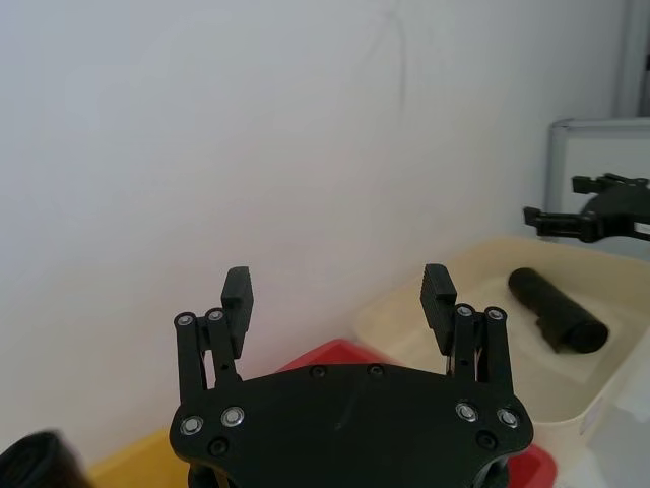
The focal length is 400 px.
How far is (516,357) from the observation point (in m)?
0.551

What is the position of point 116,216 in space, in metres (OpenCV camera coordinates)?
(-0.178, -0.025, 0.340)

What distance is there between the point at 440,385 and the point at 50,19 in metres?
0.346

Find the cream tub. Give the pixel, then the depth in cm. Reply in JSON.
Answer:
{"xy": [477, 266], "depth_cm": 70.4}

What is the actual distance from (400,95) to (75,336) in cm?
45.6

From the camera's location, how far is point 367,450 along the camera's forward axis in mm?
96

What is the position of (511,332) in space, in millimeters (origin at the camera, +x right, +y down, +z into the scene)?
(280, 130, 595)

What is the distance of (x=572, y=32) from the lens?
0.768 meters

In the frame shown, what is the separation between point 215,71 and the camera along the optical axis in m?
0.364

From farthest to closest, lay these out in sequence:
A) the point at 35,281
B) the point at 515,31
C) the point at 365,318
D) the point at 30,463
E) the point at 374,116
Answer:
the point at 515,31
the point at 365,318
the point at 374,116
the point at 35,281
the point at 30,463

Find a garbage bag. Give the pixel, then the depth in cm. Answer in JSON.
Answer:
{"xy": [557, 311], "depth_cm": 54.7}

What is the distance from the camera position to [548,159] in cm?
84.8

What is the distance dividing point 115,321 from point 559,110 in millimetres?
885

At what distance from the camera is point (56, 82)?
0.291 metres

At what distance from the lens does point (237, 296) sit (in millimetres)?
162

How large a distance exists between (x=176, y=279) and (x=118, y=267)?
0.055 metres

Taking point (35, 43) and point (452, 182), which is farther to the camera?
point (452, 182)

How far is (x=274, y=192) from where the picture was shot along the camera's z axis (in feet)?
1.448

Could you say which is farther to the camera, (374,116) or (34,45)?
(374,116)
